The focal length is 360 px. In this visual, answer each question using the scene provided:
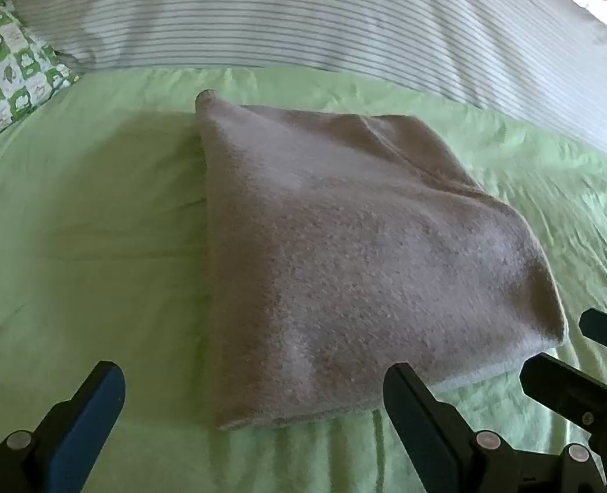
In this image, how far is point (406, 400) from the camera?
99 mm

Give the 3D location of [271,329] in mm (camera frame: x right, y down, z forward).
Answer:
(-15, 41, 171)

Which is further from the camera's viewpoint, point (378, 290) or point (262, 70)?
point (262, 70)

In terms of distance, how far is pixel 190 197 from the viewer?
307 millimetres

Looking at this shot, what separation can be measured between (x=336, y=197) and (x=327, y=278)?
0.064 meters

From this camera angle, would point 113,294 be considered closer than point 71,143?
Yes

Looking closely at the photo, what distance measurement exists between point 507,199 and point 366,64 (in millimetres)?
276

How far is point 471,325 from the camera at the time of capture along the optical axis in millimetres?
197

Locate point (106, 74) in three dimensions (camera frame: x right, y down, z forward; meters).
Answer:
(-0.287, -0.266, 0.434)

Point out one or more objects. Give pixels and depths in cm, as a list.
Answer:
- wrinkled light-green sheet [29, 283]: 21.2 cm

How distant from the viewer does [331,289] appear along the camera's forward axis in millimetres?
187

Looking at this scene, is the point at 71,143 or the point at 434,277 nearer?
the point at 434,277

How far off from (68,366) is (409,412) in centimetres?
19.6

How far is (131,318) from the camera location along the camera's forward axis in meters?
0.213

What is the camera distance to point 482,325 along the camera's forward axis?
19.9 cm

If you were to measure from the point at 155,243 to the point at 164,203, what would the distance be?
0.160 ft

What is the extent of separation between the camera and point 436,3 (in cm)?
41.3

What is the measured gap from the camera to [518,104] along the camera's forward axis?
0.529 meters
